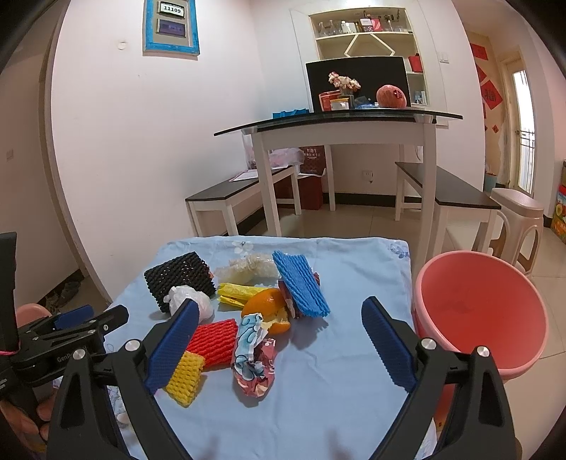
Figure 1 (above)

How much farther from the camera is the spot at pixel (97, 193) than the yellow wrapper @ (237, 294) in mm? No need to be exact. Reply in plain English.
Depth difference is 372 millimetres.

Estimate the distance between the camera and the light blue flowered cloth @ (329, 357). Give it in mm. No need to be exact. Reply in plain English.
Looks like 206 millimetres.

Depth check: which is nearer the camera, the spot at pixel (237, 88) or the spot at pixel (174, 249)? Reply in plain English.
It looks like the spot at pixel (174, 249) is nearer.

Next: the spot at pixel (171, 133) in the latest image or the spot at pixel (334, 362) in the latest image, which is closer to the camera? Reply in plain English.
The nearer one is the spot at pixel (334, 362) in the latest image.

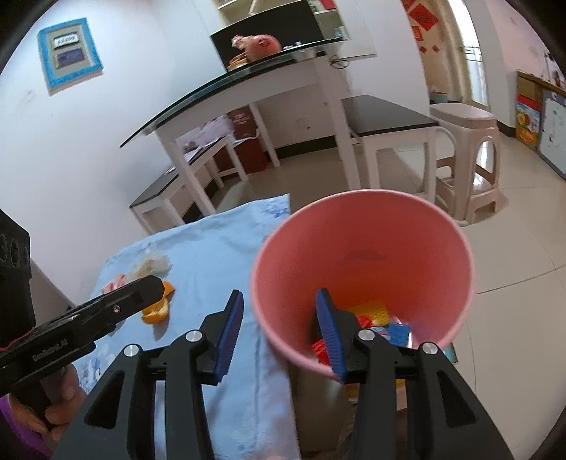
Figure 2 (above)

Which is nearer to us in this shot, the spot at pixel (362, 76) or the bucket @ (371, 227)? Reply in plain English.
Looks like the bucket @ (371, 227).

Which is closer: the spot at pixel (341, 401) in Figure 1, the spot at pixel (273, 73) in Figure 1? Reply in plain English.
The spot at pixel (341, 401) in Figure 1 is the nearer one.

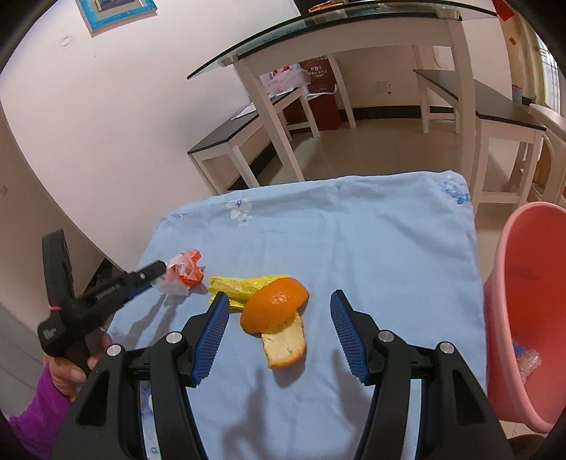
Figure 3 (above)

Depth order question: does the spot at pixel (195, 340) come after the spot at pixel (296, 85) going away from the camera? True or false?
False.

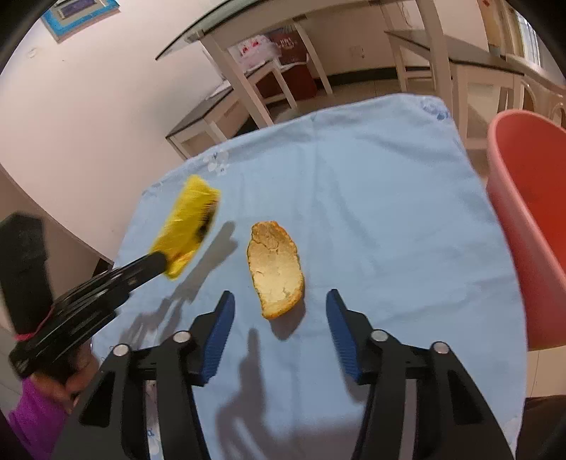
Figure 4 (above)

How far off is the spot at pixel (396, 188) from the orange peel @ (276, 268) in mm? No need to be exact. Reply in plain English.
I get 112 millimetres.

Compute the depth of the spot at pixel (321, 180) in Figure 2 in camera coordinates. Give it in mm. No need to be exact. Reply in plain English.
Roughly 1381 millimetres.

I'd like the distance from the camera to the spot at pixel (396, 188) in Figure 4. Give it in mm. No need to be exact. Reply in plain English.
Roughly 152 millimetres from the viewpoint.

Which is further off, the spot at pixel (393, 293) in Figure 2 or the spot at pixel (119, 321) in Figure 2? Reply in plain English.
The spot at pixel (393, 293) in Figure 2 sits farther back.

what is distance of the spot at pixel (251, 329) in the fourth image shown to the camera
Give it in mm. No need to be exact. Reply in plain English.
Estimated at 147 millimetres.

